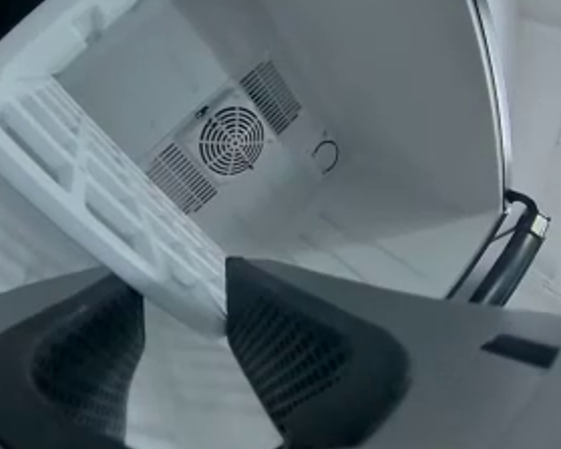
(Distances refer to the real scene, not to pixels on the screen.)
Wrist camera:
Input: I'm wondering how far the point at (296,244) is from the point at (155,21).
Output: It comes to 0.318 meters.
Input: What's the camera's distance to the point at (177,135)?
Output: I'd estimate 0.291 meters.
Input: Which is nearer to the camera, would you say: the point at (240,274) or the point at (236,139)?
Output: The point at (240,274), by the look of it.
Input: Along the viewing direction, how far away is the point at (155,21)?
Output: Looks like 0.219 meters.
Input: So how far away from us is the point at (296,244) in this picture?
Output: 0.419 meters.
Input: Range to the point at (336,37)?
Output: Depth: 0.256 meters.
